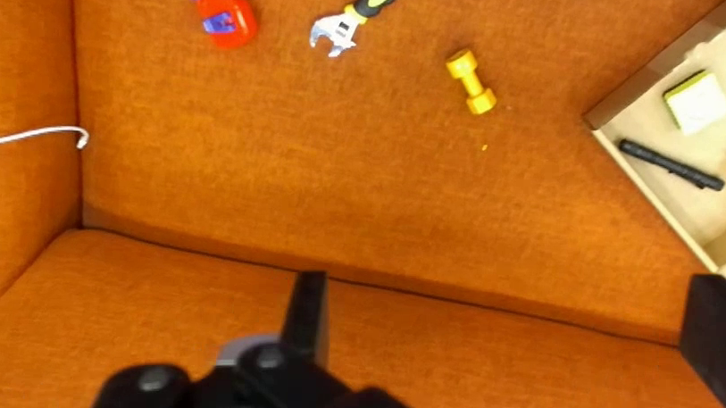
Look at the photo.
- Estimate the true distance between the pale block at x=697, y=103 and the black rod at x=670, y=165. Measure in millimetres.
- approximately 76 mm
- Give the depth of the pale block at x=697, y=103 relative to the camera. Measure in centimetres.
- approximately 71.0 cm
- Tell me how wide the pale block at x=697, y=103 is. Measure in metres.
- approximately 0.056 m
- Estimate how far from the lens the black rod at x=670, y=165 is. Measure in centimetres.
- approximately 74.7 cm
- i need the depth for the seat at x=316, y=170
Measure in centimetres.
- approximately 81.8 cm
